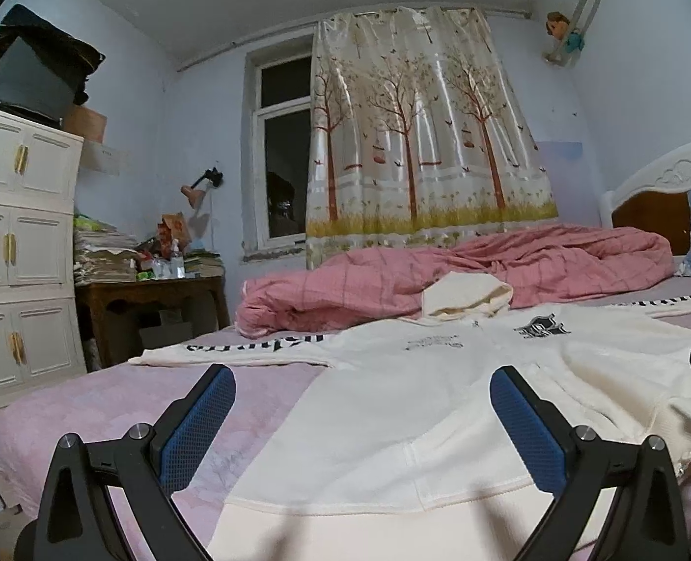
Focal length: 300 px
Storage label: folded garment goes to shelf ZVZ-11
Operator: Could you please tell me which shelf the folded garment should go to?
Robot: The folded garment should go to shelf ZVZ-11.
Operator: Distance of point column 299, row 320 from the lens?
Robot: 871 mm
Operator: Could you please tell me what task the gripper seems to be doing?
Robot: Folding a garment
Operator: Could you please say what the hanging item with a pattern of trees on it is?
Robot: A curtain
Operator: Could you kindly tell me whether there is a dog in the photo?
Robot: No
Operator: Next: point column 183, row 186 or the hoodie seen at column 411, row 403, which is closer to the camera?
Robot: the hoodie seen at column 411, row 403
